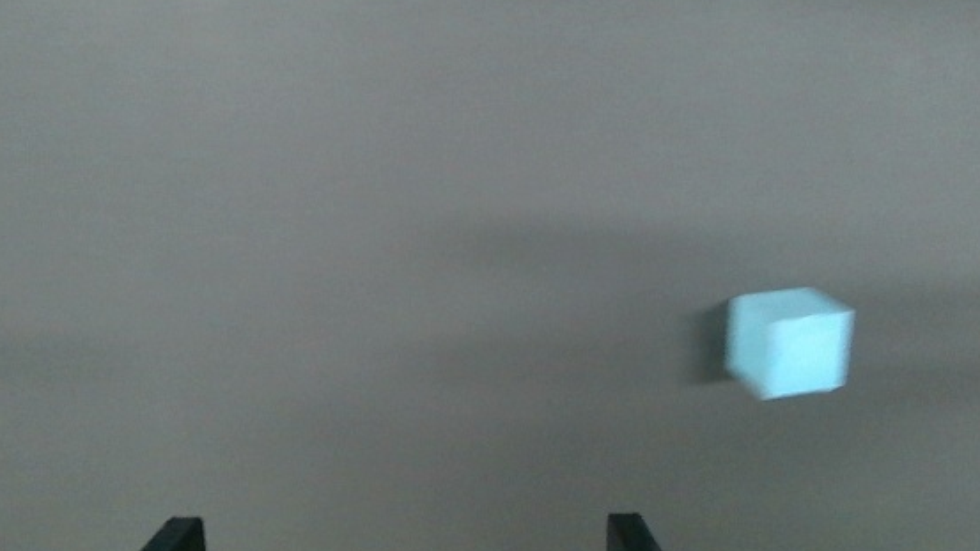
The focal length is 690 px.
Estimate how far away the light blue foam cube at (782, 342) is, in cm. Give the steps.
True size ≈ 8.8 cm
Endpoints: (727, 342), (849, 342)
Apparent size = 849 - 727 = 122 px
Distance = focal length × true size / apparent size = 690 × 8.8 / 122 = 49.8 cm
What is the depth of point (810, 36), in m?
0.482
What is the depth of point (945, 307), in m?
0.561
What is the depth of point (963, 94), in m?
0.506
